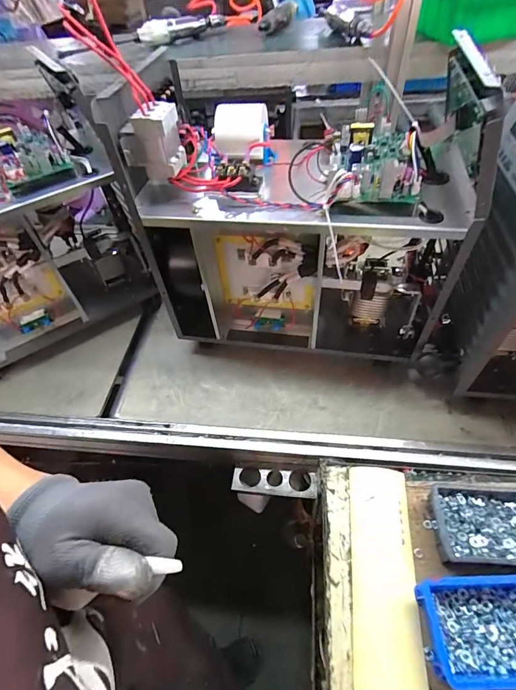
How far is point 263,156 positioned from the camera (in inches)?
22.56

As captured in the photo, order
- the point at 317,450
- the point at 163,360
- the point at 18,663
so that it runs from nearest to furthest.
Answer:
the point at 18,663
the point at 317,450
the point at 163,360

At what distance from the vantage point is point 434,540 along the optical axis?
49.3cm

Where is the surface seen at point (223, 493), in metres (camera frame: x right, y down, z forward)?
(-0.124, 0.534, 1.269)

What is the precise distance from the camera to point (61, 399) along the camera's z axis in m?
0.714

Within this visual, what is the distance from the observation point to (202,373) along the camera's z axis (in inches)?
28.50

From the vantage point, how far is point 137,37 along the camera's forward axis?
0.820 m

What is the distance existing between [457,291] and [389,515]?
0.434 metres

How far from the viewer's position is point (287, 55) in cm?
68.9

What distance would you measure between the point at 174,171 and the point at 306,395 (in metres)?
0.436

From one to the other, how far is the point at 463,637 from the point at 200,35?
1.247 m

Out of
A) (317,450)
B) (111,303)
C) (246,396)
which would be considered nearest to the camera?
(317,450)

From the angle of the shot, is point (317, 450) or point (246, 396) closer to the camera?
point (317, 450)

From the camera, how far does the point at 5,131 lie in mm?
644

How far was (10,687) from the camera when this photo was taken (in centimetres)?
15.0

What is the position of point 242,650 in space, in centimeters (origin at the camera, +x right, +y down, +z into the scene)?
(-4.6, 86.0, 99.2)

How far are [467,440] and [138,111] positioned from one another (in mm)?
704

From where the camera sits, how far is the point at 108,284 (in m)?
0.854

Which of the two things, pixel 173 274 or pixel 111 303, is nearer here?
pixel 173 274

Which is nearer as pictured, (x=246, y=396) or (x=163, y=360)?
(x=246, y=396)

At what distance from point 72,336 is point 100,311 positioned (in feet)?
0.280

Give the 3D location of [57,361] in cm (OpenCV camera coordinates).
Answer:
(-44.7, 3.8, 77.9)

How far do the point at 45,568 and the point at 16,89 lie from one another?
107.2 cm
